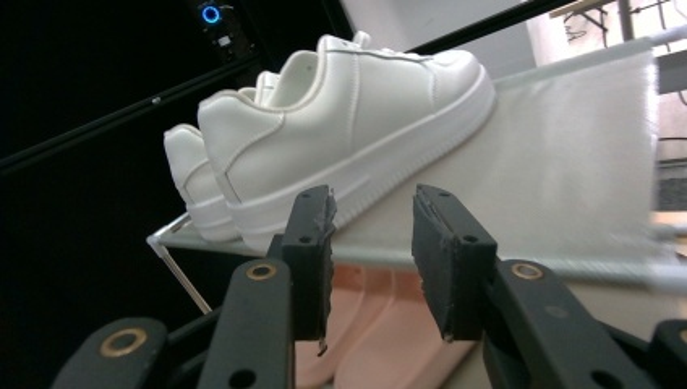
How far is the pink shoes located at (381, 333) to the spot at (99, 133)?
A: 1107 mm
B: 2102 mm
A
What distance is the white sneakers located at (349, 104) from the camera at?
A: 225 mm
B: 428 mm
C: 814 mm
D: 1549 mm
A
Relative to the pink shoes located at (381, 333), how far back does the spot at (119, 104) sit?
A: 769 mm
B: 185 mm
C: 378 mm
A
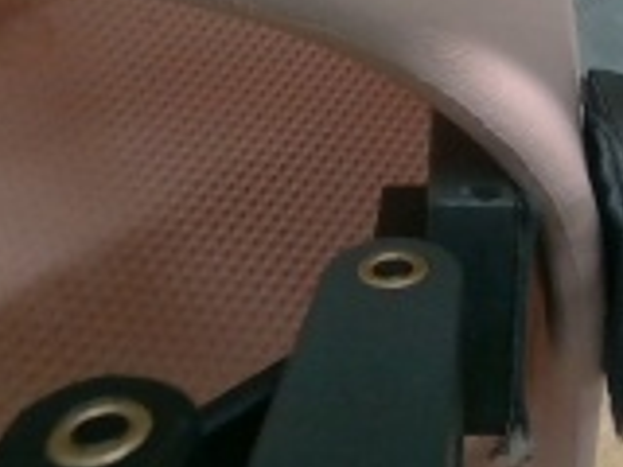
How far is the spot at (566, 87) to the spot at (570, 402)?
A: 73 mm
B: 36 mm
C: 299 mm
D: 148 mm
B
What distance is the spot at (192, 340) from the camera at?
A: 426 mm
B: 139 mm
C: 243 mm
B
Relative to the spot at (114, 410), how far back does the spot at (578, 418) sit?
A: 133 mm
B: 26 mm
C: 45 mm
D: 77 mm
B
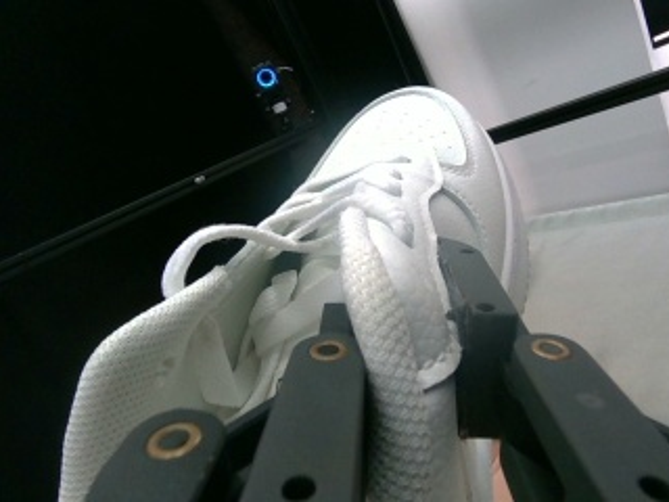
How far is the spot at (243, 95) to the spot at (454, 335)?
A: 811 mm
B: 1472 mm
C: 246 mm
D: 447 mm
B
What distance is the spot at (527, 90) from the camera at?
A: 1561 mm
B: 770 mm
A
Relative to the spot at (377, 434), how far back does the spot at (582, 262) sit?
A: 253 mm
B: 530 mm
A
